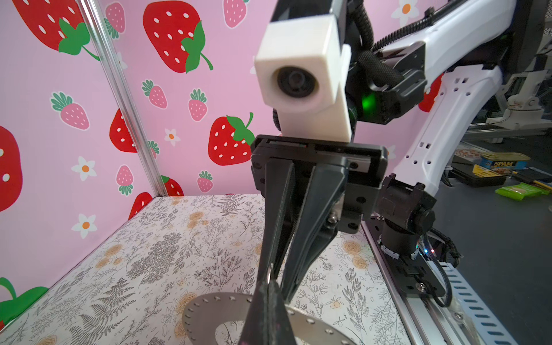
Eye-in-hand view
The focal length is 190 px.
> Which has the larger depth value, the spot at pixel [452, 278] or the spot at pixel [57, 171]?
spot at pixel [57, 171]
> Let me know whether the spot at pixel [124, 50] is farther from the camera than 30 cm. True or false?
true
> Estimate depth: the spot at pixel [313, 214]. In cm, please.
11.6
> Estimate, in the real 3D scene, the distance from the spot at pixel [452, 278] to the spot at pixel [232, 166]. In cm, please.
63.9
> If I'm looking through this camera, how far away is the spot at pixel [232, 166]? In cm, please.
72.2
